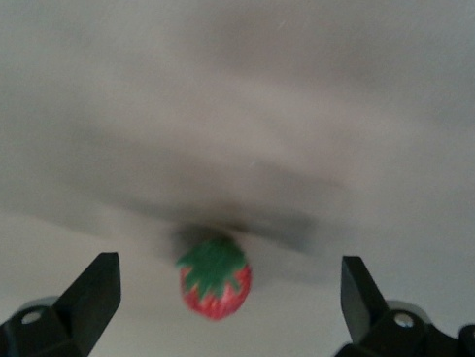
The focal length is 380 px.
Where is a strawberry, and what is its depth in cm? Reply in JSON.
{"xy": [216, 273], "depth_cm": 15.2}
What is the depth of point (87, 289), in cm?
12.2
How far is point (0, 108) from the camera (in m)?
0.15
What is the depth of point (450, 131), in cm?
13.7
